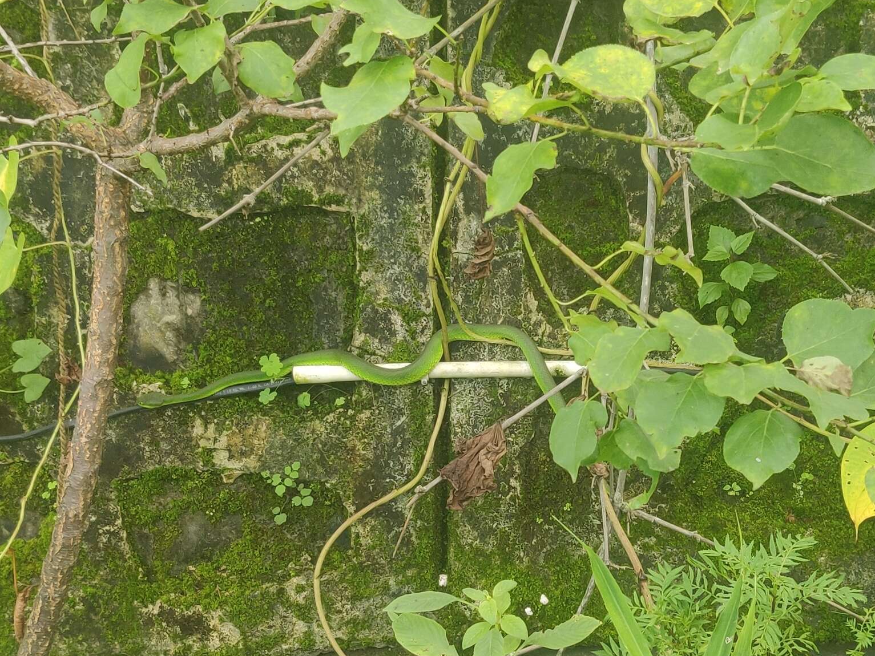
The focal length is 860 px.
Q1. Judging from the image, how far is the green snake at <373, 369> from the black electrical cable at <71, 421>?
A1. 0.48 metres

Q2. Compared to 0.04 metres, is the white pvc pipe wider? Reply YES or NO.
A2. NO

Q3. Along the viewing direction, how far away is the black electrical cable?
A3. 1.34 metres

